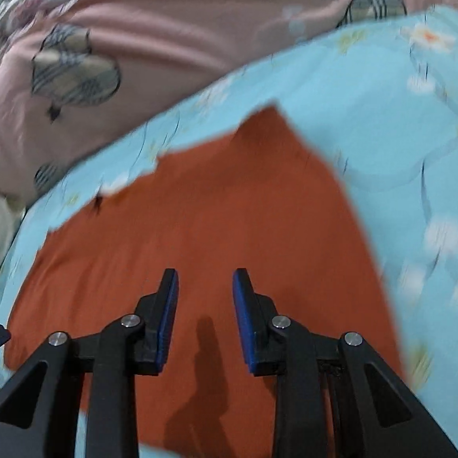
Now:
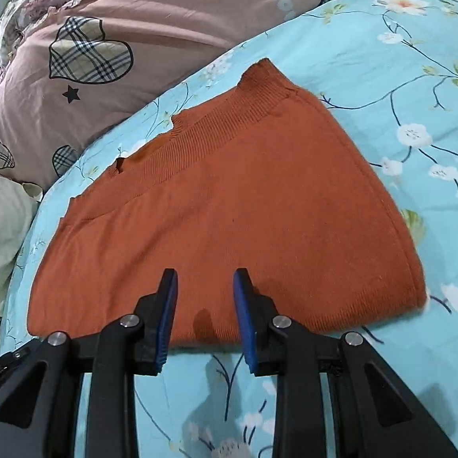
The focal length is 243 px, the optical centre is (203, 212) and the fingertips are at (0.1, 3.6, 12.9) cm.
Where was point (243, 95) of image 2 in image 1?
[240, 144]
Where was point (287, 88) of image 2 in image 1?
[296, 139]
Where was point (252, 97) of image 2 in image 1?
[252, 147]
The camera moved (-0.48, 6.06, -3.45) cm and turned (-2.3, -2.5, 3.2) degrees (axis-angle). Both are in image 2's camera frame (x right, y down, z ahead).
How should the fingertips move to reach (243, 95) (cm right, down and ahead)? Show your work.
Same point in image 1: (240, 144)
Lens distortion: too large to triangulate
Depth ≈ 24.5 cm
Right of the camera ≈ 4.3 cm
Down from the camera ≈ -13.0 cm
Offset = (right, down, depth) - fingertips = (4.3, -13.0, 24.5) - (0.1, 3.6, 12.9) = (4.2, -16.6, 11.6) cm
Would closing now pinch that exact spot? no
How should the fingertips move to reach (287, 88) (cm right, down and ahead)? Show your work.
Same point in image 1: (296, 139)
Lens distortion: too large to triangulate
Depth ≈ 21.3 cm
Right of the camera ≈ 8.5 cm
Down from the camera ≈ -12.7 cm
Offset = (right, down, depth) - fingertips = (8.5, -12.7, 21.3) - (0.1, 3.6, 12.9) = (8.4, -16.3, 8.4) cm
Would closing now pinch that exact spot? no
